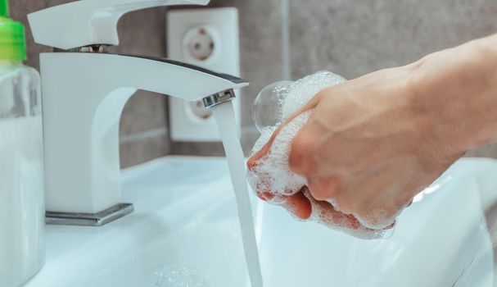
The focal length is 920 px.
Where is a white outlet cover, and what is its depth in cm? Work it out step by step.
Pixel: (214, 61)
Edges: (194, 140), (207, 9)
Span in pixels = sqrt((207 - 194)^2 + (140 - 9)^2) = 132 px
Actual span ≈ 14.2 cm
Distance = focal length * actual span / span in pixels = 920 * 14.2 / 132 = 99.0 cm
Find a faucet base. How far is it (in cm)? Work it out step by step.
Pixel: (89, 216)
Edges: (45, 221), (132, 211)
Span in pixels = sqrt((132 - 45)^2 + (221 - 211)^2) = 88 px
Actual span ≈ 6.7 cm
Distance = focal length * actual span / span in pixels = 920 * 6.7 / 88 = 70.0 cm
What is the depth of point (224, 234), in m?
0.768
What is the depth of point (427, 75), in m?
0.552
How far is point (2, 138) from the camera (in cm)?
54.6
